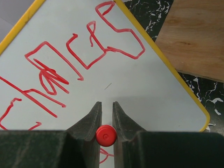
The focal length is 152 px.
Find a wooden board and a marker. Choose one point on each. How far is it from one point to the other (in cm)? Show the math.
Wooden board: pixel (212, 38), depth ~ 28.4 cm
Marker: pixel (106, 135), depth ~ 8.8 cm
Difference in the image plane ~ 23.0 cm
Depth difference = 28.4 - 8.8 = 19.6 cm
Distance = sqrt(difference in the image plane**2 + depth difference**2) = sqrt(23.0**2 + 19.6**2) = 30.2 cm
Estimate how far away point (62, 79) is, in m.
0.166
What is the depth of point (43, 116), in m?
0.178
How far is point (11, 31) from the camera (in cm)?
13.5
